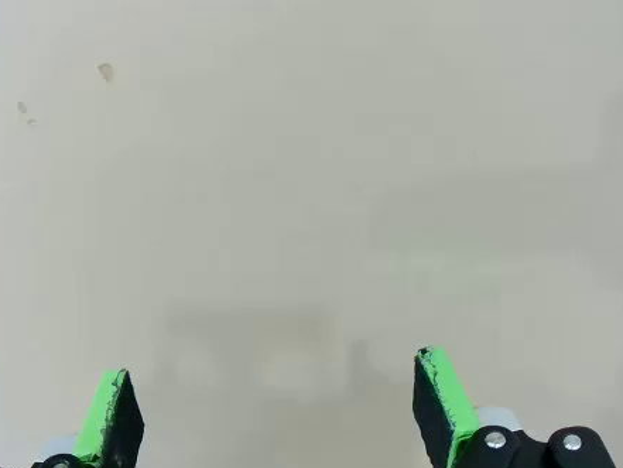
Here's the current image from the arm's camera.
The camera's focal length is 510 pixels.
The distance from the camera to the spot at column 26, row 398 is 248 millimetres.
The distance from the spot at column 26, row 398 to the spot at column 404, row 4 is 308 millimetres.
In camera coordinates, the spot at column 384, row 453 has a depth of 237 millimetres.
